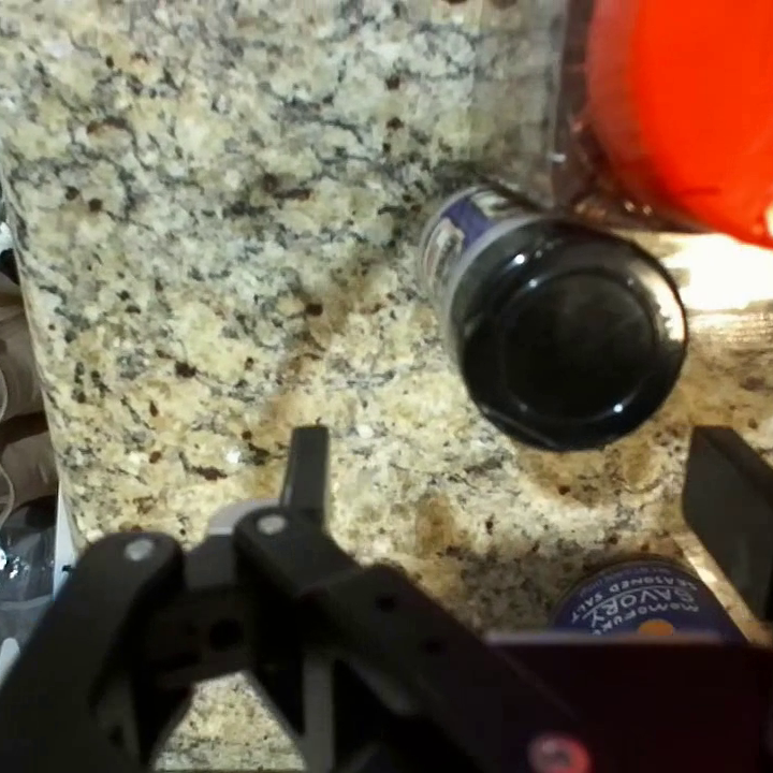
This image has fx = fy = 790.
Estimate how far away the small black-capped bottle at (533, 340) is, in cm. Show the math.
True size ≈ 4.1 cm
Endpoints: (496, 427), (585, 225)
Size in the image = √((585 − 496)² + (427 − 225)²) = 221 px
Distance = focal length × true size / size in the image = 790 × 4.1 / 221 = 14.7 cm
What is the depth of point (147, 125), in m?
0.239
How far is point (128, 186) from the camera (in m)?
0.245
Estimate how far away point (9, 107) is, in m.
0.237
